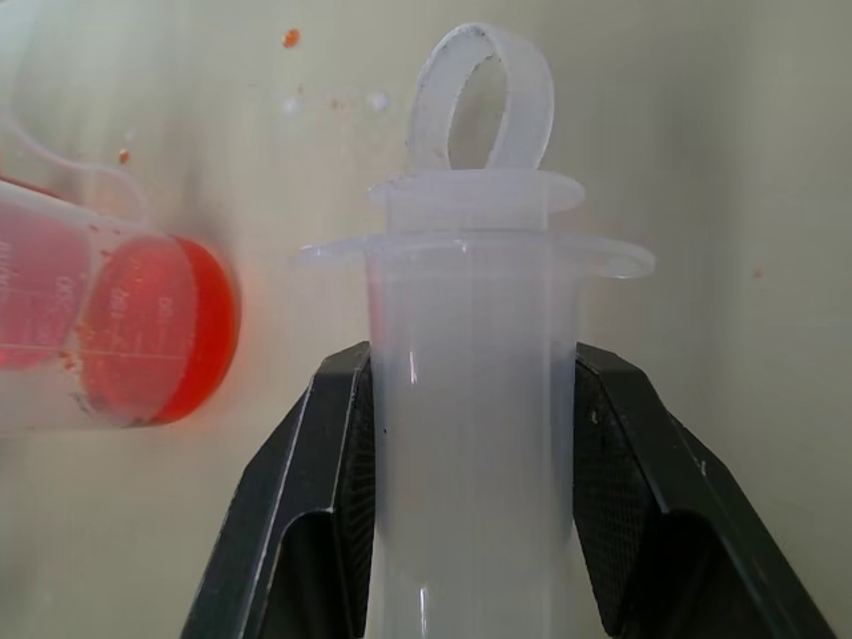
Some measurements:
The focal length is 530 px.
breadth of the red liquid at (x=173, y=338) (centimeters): 4.3
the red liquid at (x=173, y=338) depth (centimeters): 15.8
